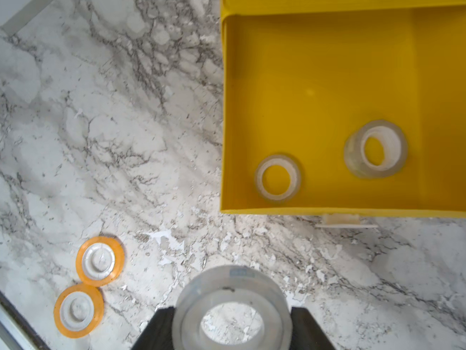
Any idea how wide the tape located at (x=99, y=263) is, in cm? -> 5.6 cm
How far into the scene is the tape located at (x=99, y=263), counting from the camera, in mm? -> 285 mm
